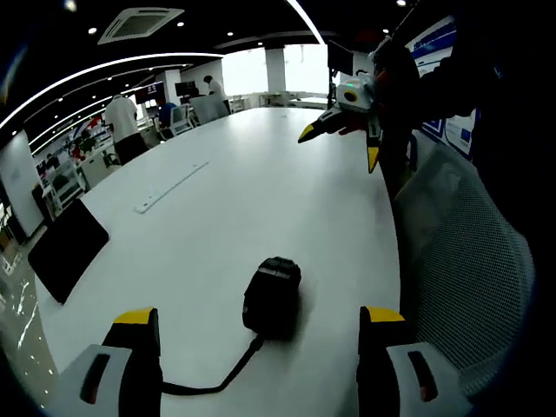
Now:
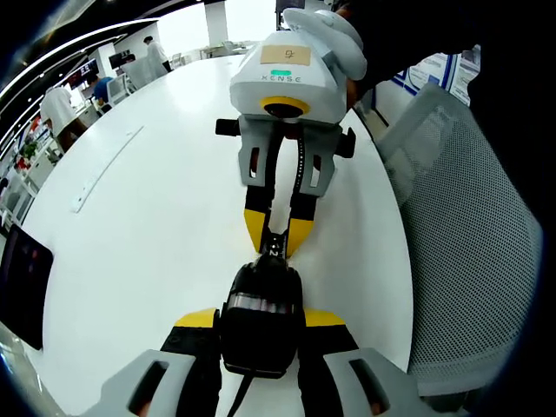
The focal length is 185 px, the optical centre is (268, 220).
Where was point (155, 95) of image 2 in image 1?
[218, 134]
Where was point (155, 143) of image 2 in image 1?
[219, 178]
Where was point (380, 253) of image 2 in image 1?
[383, 280]
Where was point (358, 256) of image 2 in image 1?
[364, 281]
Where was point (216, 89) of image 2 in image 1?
[272, 139]
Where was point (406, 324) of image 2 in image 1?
hidden
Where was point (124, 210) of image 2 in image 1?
[190, 223]
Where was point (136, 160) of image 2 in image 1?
[203, 188]
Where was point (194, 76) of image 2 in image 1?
[252, 122]
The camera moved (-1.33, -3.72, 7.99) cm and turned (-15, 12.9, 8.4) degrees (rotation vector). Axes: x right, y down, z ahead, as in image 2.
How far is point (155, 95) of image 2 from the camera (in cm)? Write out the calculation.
Same point in image 1: (218, 134)
Lens distortion: too large to triangulate
Depth by eye ≈ 57.5 cm
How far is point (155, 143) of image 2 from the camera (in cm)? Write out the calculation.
Same point in image 1: (219, 178)
Lens distortion: too large to triangulate
Depth by eye ≈ 32.4 cm
